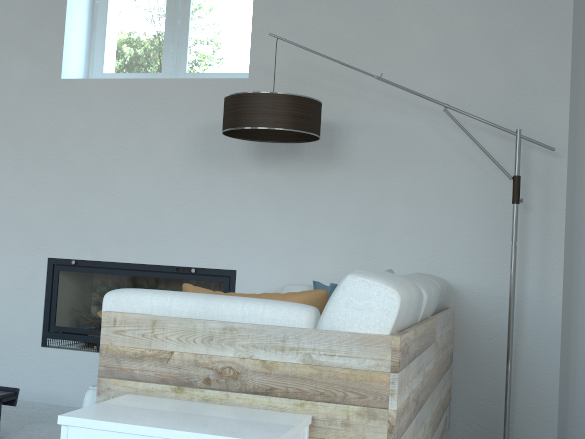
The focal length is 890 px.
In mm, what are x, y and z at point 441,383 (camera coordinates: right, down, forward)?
(595, 658, 3629)

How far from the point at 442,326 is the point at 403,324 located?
1114 mm

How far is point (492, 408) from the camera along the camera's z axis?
4.32 metres

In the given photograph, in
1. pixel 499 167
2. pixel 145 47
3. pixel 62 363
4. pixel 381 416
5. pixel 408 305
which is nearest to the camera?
pixel 381 416

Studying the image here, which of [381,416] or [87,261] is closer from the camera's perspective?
[381,416]

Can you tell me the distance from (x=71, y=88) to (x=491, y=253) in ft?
8.07

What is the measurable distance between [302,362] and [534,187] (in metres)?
2.43

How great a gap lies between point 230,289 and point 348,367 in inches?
98.1

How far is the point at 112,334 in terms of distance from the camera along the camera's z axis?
2369 mm

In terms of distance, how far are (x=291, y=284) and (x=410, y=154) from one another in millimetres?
882

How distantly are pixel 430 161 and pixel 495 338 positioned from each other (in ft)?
2.99

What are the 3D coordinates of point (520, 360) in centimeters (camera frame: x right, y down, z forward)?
(107, 67, 430)

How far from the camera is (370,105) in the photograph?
4.54m

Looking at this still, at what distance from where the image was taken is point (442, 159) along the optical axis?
444 cm

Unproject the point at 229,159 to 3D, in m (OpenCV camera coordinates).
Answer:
(-0.34, -0.32, 4.70)

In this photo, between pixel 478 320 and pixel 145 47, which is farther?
pixel 145 47

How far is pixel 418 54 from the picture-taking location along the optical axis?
4.50 metres

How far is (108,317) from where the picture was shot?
2.37 meters

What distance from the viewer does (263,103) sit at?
13.2 ft

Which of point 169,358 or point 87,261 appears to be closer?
point 169,358

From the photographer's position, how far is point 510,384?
4.15 meters

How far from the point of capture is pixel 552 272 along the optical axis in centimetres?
429

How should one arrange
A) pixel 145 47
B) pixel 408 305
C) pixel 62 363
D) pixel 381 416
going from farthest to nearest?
1. pixel 145 47
2. pixel 62 363
3. pixel 408 305
4. pixel 381 416
